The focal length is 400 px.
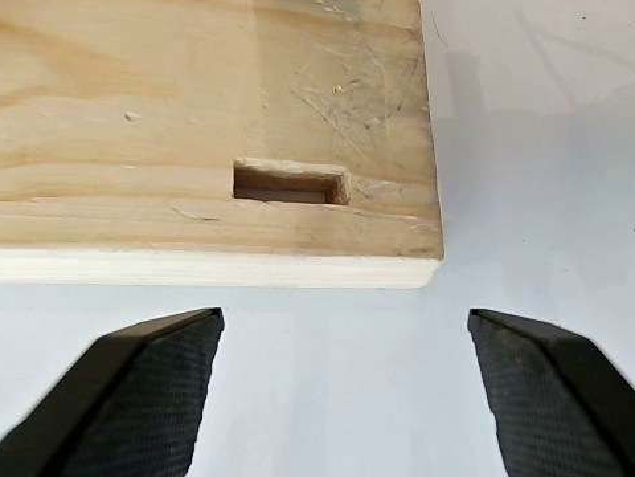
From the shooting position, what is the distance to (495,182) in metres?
0.168

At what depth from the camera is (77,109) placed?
5.19 inches

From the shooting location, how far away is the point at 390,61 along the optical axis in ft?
0.512

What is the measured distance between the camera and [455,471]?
12.5 centimetres

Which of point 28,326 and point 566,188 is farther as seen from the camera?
point 566,188

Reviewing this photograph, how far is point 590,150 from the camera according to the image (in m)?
0.180

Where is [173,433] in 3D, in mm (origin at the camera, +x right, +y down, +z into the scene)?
(-27, 37, 73)

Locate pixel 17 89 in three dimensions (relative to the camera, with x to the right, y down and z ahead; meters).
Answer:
(-0.089, -0.043, 0.132)

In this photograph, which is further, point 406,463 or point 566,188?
point 566,188

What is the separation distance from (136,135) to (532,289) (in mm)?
150

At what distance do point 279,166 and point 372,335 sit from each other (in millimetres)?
66

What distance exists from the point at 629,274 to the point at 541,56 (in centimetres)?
10.8

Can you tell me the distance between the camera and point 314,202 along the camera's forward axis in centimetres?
13.9

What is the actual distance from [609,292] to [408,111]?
0.356ft

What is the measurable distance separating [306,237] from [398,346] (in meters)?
0.053

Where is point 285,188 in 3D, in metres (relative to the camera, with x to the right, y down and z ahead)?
(-0.011, -0.016, 0.139)

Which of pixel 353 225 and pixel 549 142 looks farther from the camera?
pixel 549 142

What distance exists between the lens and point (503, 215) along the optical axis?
0.163 meters

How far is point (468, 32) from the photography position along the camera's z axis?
0.642 ft

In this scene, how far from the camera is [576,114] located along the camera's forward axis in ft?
0.610

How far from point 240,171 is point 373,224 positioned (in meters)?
0.046
